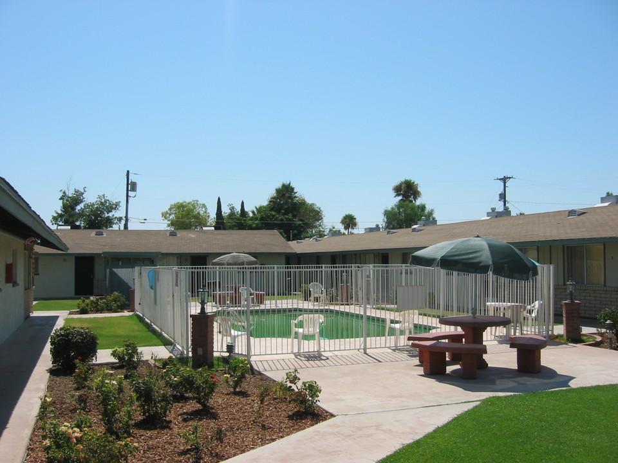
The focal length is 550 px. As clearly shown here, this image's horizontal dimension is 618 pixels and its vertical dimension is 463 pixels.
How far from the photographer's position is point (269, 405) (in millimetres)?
7578

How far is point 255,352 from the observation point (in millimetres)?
12016

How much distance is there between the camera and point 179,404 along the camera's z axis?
7.69 m

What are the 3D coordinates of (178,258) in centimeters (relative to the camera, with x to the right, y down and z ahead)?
(-807, 169, 3416)

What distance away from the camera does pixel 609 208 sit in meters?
21.3

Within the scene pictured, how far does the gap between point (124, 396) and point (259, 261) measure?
2826 centimetres

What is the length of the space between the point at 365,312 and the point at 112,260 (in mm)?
23956

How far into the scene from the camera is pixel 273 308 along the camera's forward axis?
19.0 m

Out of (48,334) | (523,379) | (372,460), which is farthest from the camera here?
(48,334)

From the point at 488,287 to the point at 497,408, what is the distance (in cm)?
809

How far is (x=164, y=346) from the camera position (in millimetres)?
13148

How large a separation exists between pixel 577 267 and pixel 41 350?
54.2 ft

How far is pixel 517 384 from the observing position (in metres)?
8.91

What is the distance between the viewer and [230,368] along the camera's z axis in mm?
8734

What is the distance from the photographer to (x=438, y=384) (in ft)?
29.3

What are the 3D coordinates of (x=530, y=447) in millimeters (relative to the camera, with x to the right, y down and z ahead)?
(2275, 2216, 5660)

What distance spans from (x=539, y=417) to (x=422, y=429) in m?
1.49

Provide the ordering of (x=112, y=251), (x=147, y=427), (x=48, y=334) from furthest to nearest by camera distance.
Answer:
(x=112, y=251)
(x=48, y=334)
(x=147, y=427)

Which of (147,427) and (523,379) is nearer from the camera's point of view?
(147,427)

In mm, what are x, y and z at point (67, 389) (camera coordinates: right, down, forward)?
(-3721, 2433, 8492)

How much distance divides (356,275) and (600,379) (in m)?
5.89

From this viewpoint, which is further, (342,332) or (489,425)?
(342,332)
